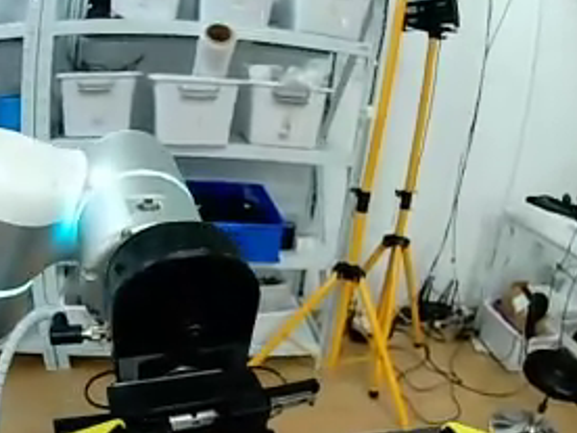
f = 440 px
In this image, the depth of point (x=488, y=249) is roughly 2.55 m.
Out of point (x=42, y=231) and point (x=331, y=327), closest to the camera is point (x=42, y=231).
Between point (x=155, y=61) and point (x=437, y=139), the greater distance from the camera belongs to point (x=437, y=139).
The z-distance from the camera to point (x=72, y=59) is 1.61 m.
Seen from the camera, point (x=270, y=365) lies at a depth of 1.91 m.
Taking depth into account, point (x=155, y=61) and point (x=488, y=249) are 2.14 m apart.
